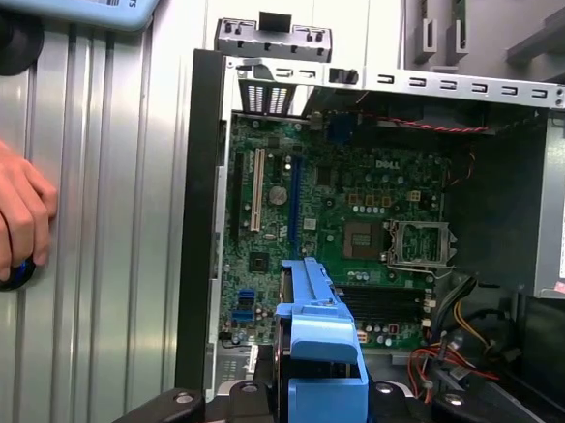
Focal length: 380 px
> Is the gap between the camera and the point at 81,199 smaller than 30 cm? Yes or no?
No
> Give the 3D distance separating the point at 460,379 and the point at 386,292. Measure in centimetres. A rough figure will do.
11 cm
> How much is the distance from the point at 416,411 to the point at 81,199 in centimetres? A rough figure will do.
41 cm
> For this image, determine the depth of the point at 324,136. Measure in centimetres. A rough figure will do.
41 cm
